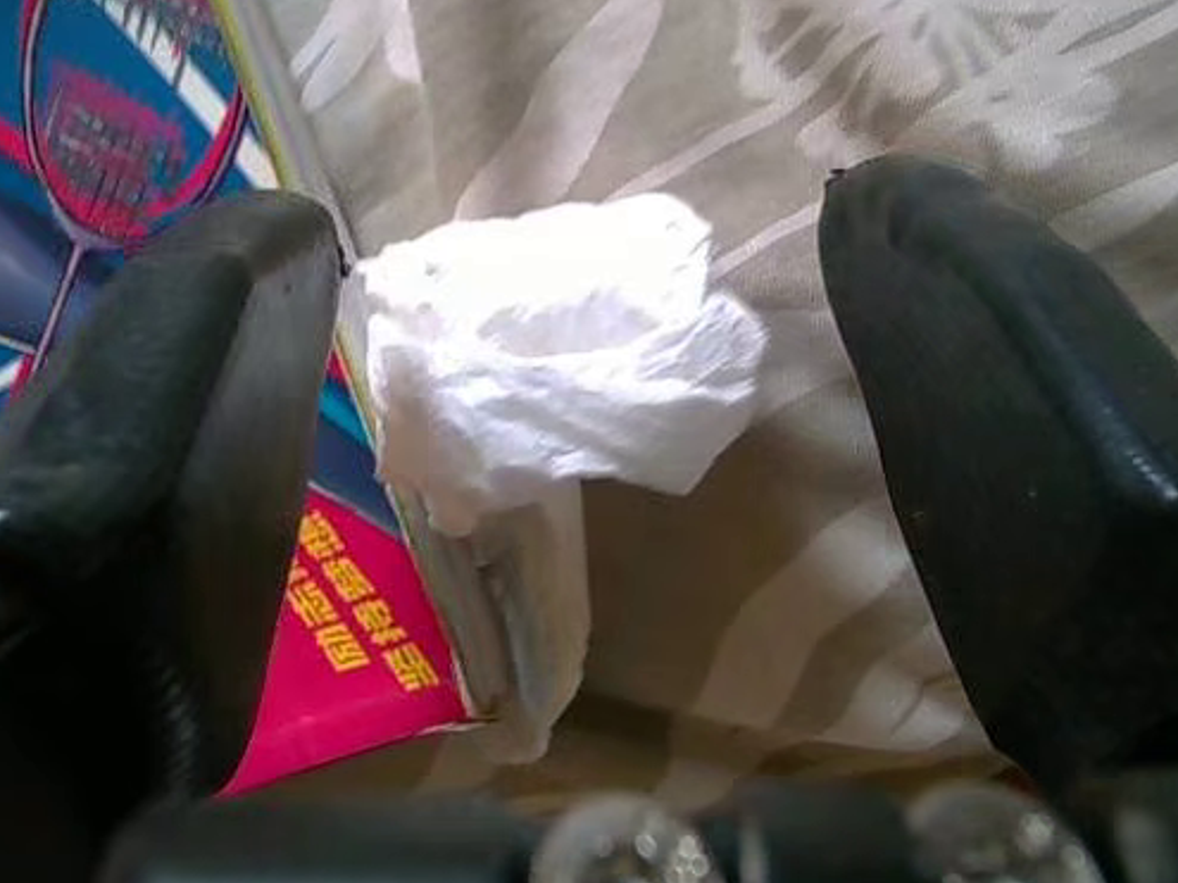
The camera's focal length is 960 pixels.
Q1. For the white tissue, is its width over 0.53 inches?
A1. Yep

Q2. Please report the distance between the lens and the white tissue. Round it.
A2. About 4 inches

